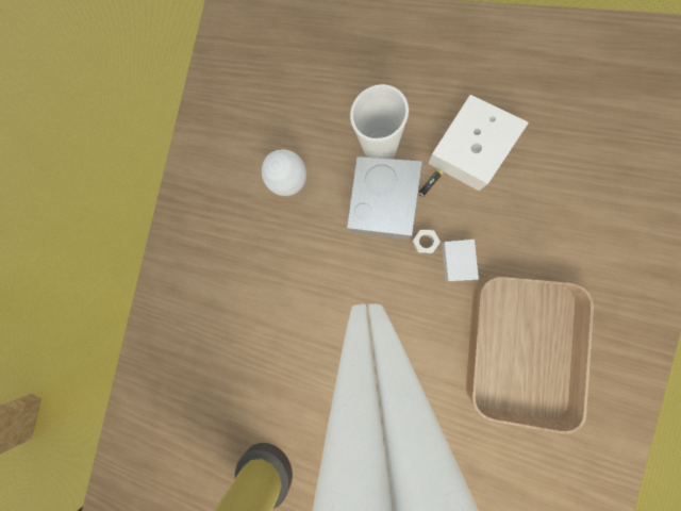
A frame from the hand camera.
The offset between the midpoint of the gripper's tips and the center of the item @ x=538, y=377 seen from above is 213mm.
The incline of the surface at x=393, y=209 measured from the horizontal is 0°.
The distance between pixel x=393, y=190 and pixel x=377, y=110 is 106mm.
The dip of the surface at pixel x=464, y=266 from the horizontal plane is 0°.
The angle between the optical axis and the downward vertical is 10°.
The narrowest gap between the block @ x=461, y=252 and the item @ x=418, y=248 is 5mm.
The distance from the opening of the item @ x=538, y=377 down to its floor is 26mm.
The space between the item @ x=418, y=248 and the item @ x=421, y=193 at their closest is 51mm.
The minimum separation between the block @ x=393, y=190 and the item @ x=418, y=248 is 6mm.
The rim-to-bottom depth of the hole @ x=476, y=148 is 18mm.
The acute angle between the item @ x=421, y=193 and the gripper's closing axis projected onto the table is 49°.
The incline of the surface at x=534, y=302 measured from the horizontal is 0°.
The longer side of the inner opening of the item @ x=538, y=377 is 181mm.
